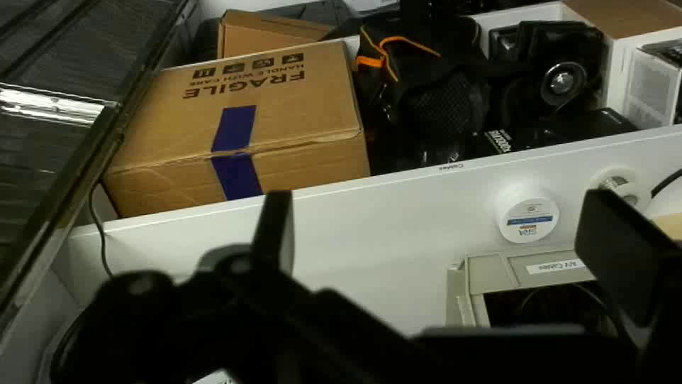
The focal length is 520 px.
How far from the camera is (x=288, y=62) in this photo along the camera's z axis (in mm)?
805

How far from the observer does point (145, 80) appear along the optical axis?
771mm

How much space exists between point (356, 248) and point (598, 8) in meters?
0.572

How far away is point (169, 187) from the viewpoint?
2.093 feet

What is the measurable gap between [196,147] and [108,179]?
4.27 inches

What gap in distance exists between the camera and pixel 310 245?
0.602 m

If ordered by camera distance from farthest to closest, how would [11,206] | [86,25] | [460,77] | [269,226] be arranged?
[86,25]
[460,77]
[11,206]
[269,226]

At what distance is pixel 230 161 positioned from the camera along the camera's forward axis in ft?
2.035

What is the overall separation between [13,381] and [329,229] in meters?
0.337

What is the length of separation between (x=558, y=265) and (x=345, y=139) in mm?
275

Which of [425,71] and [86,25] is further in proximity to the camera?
[86,25]

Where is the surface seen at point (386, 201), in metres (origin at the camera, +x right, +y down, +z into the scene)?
(0.050, 0.010, 0.569)

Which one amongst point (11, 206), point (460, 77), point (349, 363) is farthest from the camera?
point (460, 77)

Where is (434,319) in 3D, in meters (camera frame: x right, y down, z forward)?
(0.121, 0.164, 0.667)

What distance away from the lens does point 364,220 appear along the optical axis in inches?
22.91

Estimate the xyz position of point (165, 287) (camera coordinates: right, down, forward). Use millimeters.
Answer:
(-36, 19, 107)

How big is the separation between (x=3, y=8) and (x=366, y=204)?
0.698 m

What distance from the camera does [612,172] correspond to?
56.1 cm

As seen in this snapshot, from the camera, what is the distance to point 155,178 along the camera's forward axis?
632mm

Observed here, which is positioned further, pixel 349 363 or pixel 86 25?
pixel 86 25

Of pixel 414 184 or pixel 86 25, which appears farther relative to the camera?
pixel 86 25

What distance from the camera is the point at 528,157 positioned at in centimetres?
54.8

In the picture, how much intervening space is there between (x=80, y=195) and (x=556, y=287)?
528 mm
